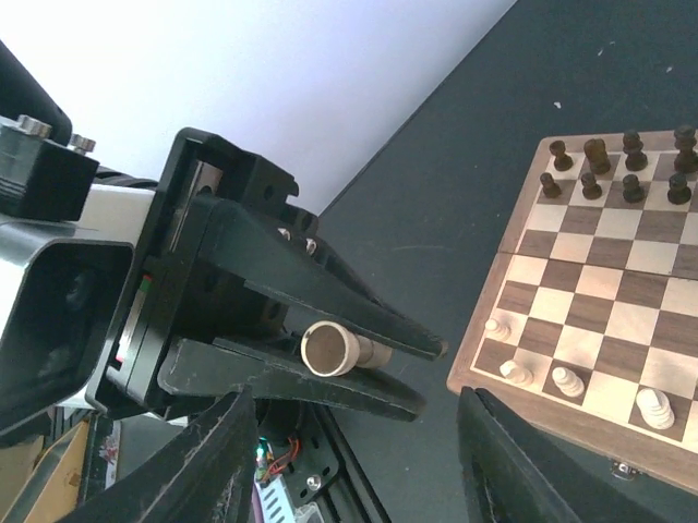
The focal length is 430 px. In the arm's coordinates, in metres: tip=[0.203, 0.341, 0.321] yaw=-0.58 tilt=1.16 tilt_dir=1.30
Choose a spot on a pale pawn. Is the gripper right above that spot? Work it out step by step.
Pale pawn: at (568, 381)
Going straight down, the gripper lands at: (602, 514)
Error right in the picture ≈ 0.010 m (as if seen from straight overhead; perspective puts the point's pixel left of the landing spot)
Error up in the picture ≈ 0.082 m
Picture right, in the arm's axes = (cos(yaw), sin(yaw)) = (cos(-0.58), sin(-0.58)) = (0.836, -0.548)
Picture up, in the arm's axes = (-sin(yaw), cos(yaw)) = (0.548, 0.836)
Move = error right × picture right + error up × picture up = 0.010 × (0.836, -0.548) + 0.082 × (0.548, 0.836) = (0.053, 0.063) m
Target = tip + move = (0.203, 0.341) + (0.053, 0.063) = (0.256, 0.404) m
Length of the move = √(0.053² + 0.063²) = 0.082 m
Lined up (within 0.02 m)? 0.082 ≥ 0.02, so no
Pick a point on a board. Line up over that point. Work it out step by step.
Board: at (592, 282)
Going straight down, the gripper lands at: (602, 514)
Error right in the picture ≈ 0.047 m (as if seen from straight overhead; perspective puts the point's pixel left of the landing spot)
Error up in the picture ≈ 0.166 m
Picture right, in the arm's axes = (cos(yaw), sin(yaw)) = (cos(-0.58), sin(-0.58)) = (0.836, -0.548)
Picture up, in the arm's axes = (-sin(yaw), cos(yaw)) = (0.548, 0.836)
Move = error right × picture right + error up × picture up = 0.047 × (0.836, -0.548) + 0.166 × (0.548, 0.836) = (0.130, 0.113) m
Target = tip + move = (0.203, 0.341) + (0.130, 0.113) = (0.333, 0.454) m
Length of the move = √(0.130² + 0.113²) = 0.172 m
Lined up to begin with (within 0.02 m)? 0.172 ≥ 0.02, so no
